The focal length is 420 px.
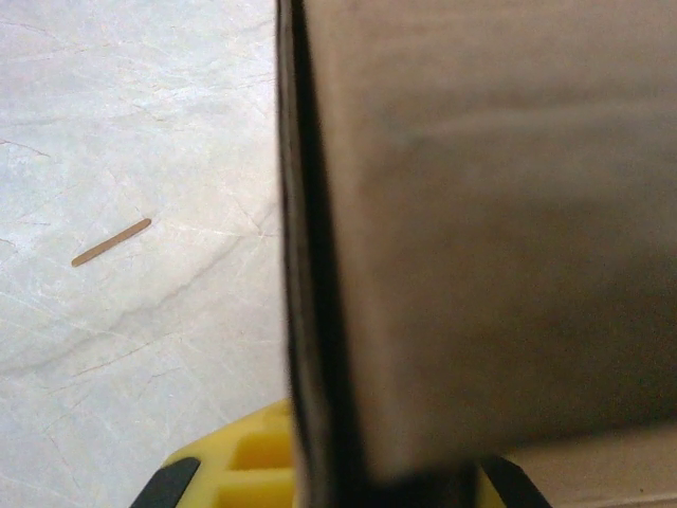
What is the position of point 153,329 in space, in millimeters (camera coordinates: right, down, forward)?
(-76, 32, 177)

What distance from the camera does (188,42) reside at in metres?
0.268

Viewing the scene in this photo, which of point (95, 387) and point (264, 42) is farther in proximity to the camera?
point (264, 42)

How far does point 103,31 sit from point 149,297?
0.205 metres

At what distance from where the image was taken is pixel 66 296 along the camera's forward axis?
18.4cm

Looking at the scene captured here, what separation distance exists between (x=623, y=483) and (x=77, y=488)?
0.616 feet

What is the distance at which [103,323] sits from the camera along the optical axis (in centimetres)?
17.8

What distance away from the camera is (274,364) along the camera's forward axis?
17.0 cm

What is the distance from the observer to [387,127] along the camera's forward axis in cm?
22.7

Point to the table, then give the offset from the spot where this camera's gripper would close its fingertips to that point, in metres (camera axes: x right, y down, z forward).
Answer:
(127, 350), offset (-0.086, 0.005, 0.080)

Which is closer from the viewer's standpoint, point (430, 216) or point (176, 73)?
point (430, 216)

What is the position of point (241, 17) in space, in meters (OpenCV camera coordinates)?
(-0.062, -0.162, 0.280)

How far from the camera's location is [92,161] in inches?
8.71

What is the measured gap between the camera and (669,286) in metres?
0.181

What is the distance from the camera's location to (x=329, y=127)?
0.228 metres

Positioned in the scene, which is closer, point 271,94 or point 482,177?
point 482,177

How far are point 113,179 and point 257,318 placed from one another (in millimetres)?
112

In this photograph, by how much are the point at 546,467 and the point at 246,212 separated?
0.160m
